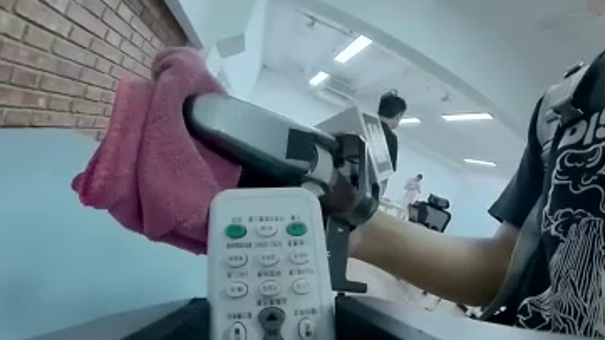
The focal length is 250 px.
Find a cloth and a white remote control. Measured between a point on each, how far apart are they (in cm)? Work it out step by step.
Cloth: at (156, 151), depth: about 9.9 cm
White remote control: at (268, 332), depth: about 9.5 cm
Gap in the image plane: about 8.8 cm
Depth gap = 9.9 - 9.5 = 0.4 cm
Straight-line distance = sqrt(gap in the image plane^2 + depth gap^2) = sqrt(8.8^2 + 0.4^2) = 8.8 cm
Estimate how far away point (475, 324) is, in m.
0.063
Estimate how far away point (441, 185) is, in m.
5.305
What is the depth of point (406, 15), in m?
1.728
